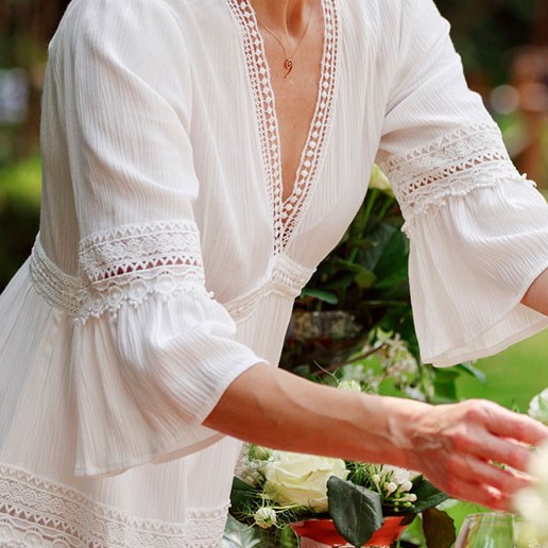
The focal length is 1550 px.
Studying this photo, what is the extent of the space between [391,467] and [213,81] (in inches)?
19.3

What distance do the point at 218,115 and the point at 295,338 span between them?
20.7 inches

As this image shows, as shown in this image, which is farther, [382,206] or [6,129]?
[6,129]

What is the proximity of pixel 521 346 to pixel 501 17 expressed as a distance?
17.3m

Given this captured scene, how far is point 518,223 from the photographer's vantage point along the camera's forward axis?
1938mm

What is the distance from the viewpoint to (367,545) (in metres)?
1.76

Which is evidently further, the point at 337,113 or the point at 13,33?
the point at 13,33

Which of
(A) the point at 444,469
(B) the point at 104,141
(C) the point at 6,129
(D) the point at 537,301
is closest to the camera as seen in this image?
(A) the point at 444,469

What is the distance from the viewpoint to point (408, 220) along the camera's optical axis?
6.77ft

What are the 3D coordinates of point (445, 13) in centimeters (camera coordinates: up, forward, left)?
(291, 1712, -192)

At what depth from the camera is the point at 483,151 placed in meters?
2.00

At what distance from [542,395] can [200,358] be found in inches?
20.9

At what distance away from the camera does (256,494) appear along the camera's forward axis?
1871 mm

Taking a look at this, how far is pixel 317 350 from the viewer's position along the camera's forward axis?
7.39 ft

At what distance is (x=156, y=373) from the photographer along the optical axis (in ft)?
4.84

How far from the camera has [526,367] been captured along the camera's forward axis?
2.74m

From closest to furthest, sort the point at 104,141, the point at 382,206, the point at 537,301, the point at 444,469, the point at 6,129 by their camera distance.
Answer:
the point at 444,469 → the point at 104,141 → the point at 537,301 → the point at 382,206 → the point at 6,129

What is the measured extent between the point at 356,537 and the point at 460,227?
490 millimetres

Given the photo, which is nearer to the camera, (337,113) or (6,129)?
(337,113)

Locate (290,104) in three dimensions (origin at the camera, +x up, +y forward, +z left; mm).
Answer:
(210, 1910, -20)

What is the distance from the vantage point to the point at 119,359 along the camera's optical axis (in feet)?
5.13

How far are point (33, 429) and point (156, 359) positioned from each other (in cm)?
38

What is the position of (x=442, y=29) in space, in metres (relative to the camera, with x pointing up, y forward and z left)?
(0.34, 2.11, -0.23)
